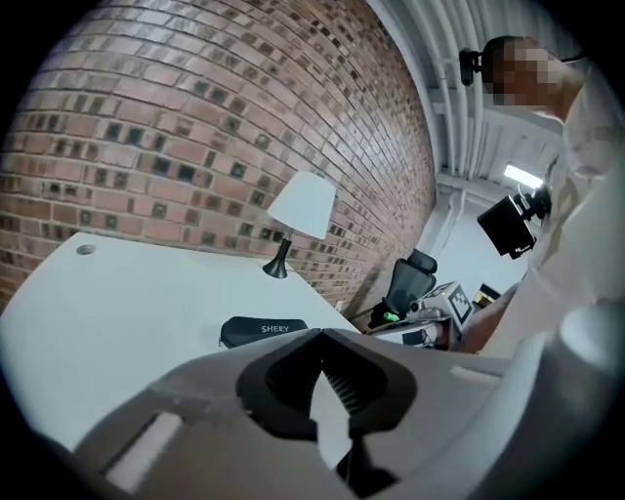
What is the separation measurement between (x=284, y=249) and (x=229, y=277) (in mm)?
210

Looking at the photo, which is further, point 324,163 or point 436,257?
point 436,257

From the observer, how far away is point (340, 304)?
4.397ft

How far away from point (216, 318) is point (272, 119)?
599 mm

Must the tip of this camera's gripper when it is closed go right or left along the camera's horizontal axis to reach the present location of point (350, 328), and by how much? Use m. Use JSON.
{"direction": "right", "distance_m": 0.090}

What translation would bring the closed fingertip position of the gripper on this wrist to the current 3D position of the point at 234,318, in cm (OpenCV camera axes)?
(-15.0, 5.7, 11.2)

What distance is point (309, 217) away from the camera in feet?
1.411

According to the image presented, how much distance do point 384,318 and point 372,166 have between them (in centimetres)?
120.0

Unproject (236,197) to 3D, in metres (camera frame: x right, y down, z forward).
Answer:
(-0.271, -0.191, 0.441)

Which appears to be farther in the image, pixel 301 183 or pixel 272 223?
pixel 272 223

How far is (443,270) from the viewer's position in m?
1.927

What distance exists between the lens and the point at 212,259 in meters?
0.428

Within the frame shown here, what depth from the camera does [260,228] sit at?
1.793 feet

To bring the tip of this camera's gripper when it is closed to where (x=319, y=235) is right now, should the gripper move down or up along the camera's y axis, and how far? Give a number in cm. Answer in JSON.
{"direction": "up", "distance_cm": 11.4}

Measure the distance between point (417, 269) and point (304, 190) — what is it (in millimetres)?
1353

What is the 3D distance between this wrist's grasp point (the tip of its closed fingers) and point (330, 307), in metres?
0.405

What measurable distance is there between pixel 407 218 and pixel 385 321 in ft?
3.849

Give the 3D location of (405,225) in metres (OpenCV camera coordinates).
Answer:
(1.042, -0.351, 1.584)

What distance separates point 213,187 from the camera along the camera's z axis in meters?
0.379

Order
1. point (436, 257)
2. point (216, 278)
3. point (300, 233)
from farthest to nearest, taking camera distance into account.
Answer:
point (436, 257) → point (300, 233) → point (216, 278)

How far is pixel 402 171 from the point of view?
1038 mm

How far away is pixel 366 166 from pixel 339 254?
56.6 cm

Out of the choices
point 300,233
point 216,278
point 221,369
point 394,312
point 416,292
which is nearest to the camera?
point 221,369

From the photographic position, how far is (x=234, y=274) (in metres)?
0.417

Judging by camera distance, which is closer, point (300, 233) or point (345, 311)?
point (300, 233)

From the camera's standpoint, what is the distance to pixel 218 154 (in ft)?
1.126

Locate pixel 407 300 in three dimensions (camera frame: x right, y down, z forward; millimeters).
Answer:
(857, 437, 1251)
